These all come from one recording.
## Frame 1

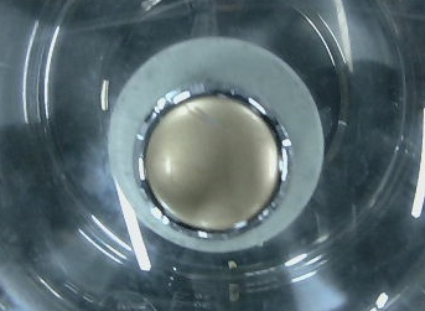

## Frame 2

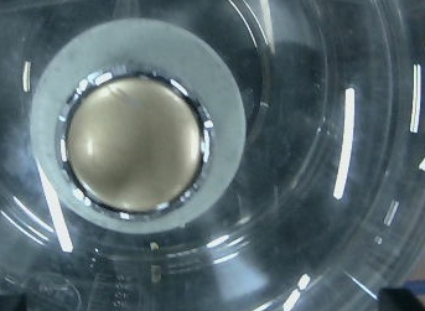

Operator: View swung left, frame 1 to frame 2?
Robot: no
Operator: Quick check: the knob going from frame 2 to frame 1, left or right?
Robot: right
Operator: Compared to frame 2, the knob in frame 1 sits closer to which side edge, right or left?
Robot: right
